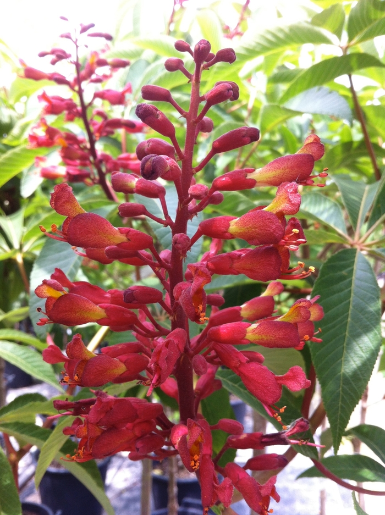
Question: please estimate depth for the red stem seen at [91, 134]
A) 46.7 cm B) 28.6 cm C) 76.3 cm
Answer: A)

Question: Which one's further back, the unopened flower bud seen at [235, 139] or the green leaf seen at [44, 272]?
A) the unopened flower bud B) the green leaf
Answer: B)

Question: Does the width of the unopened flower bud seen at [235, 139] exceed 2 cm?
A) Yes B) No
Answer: B)

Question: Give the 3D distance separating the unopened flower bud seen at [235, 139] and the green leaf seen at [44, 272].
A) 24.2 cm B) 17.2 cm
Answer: B)

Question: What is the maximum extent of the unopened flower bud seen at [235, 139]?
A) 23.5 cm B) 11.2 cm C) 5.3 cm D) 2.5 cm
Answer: D)

